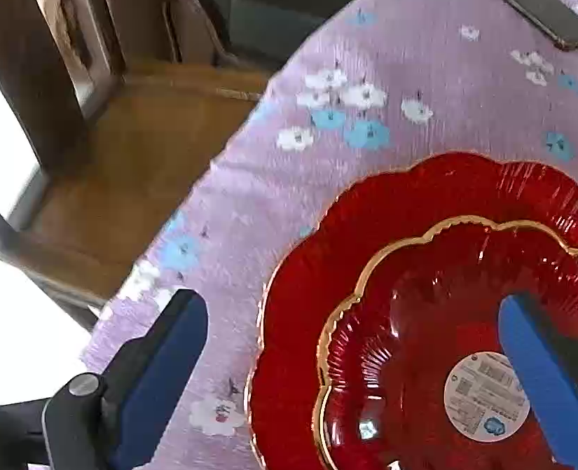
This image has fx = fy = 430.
In this image, is the surface at (368, 251) over 10 in away from the camera?
A: Yes
B: No
B
What's the 3D distance the surface at (74, 153) to the surface at (143, 345)?
A: 24.4 in
B: 8.8 in
C: 40.6 in
D: 14.7 in
A
Looking at this photo, what's the depth of the surface at (120, 122)?
A: 11.4 in
B: 17.0 in
C: 37.6 in
D: 25.3 in
D
Could you estimate how far the surface at (143, 345) is from the camera?
A: 5.3 in
B: 3.6 in
C: 11.5 in
D: 7.8 in
B
How far off is the surface at (247, 157) from whoever took this picture?
A: 9.3 in
B: 4.3 in
C: 2.9 in
D: 6.3 in
A
Quick one: depth of the surface at (74, 153)?
A: 12.8 in
B: 6.8 in
C: 3.7 in
D: 24.0 in
D
How far off is the surface at (74, 202) from whoever took this picture?
A: 8.6 in
B: 35.8 in
C: 13.8 in
D: 22.3 in
D
What is the depth value of the surface at (520, 417)?
A: 9.4 in
B: 13.9 in
C: 6.4 in
D: 4.4 in
C
